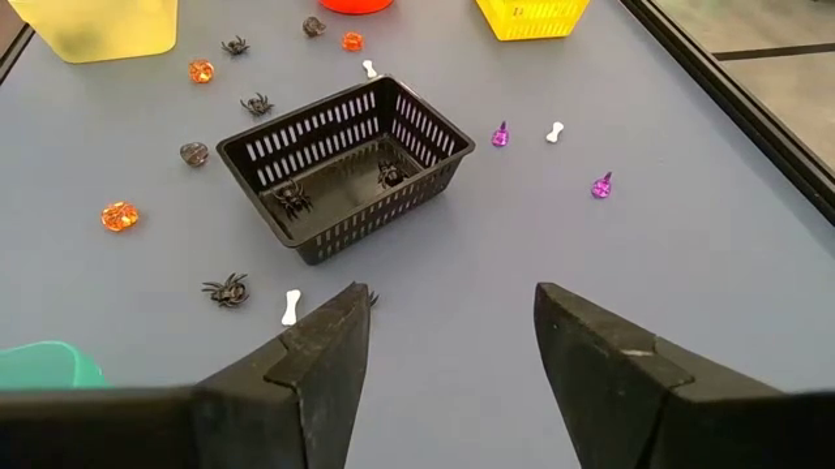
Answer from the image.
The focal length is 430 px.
If the image were mistakenly rotated a full 360 degrees, which side of centre would the dark trinket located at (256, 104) land on, right or left?
Answer: Left
Working up from the photo's lower edge, would the white bone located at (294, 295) be met later than the dark trinket?
Answer: No
Which vertical edge of the picture, right or left, is nearest to the black spider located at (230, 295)?
Answer: Left
Suppose the white bone were carried across to the other side of the gripper. Would the gripper then be to the left of it, as the camera sees it?
Answer: Yes
